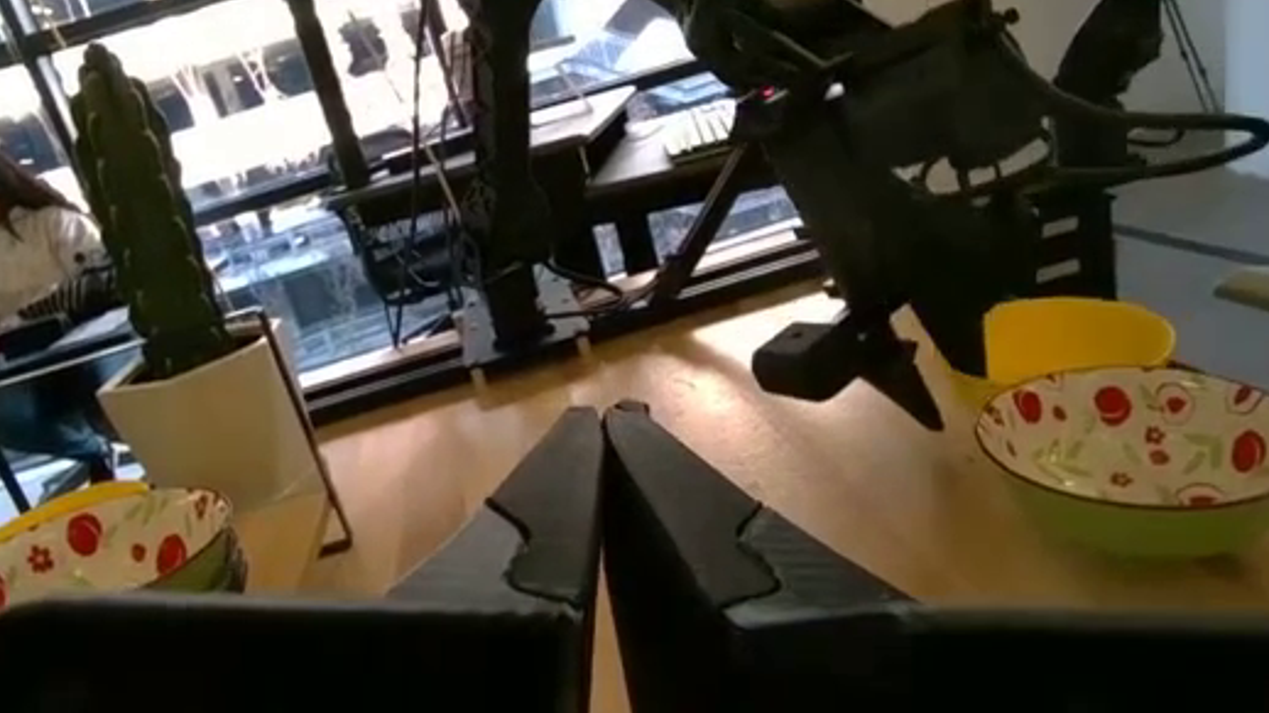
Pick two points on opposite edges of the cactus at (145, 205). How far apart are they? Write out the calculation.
Physical span ~ 5.9 cm
Endpoints: (99, 221), (183, 194)
Span in the image = sqrt((183 - 99)**2 + (221 - 194)**2) = 88 px
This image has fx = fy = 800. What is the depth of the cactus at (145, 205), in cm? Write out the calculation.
Depth = focal length * physical span / span in the image = 800 * 5.9 / 88 = 53.6 cm
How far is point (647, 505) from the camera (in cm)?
7.5
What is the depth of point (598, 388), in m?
0.681
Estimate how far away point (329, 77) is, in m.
1.336
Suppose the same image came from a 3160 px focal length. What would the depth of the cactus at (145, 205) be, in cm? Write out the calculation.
Depth = focal length * physical span / span in the image = 3160 * 5.9 / 88 = 211.9 cm
